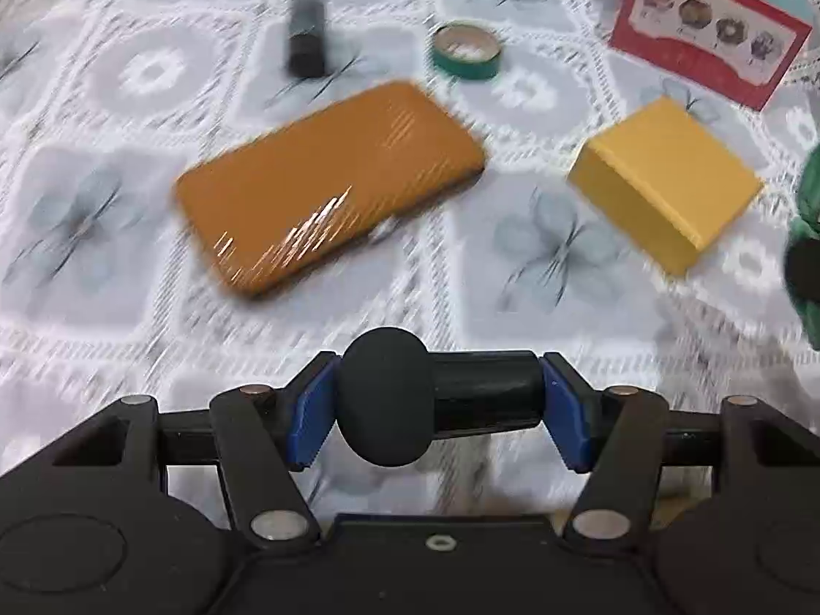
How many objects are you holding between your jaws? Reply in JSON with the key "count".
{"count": 1}
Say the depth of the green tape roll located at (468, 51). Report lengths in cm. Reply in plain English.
Seen from the camera, the green tape roll located at (468, 51) lies at a depth of 34.1 cm.
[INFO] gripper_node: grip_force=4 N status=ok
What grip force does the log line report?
4 N
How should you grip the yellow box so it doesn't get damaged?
Close the jaws gently on two opposite sides so the box isn't crushed.
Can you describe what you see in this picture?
My gripper is holding a black object with a rounded end above a flower-patterned tablecloth, with a brown case, a yellow box, a green roll and a few other items lying beyond it.
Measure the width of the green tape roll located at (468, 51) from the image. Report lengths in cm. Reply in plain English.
The breadth of the green tape roll located at (468, 51) is about 4.7 cm.
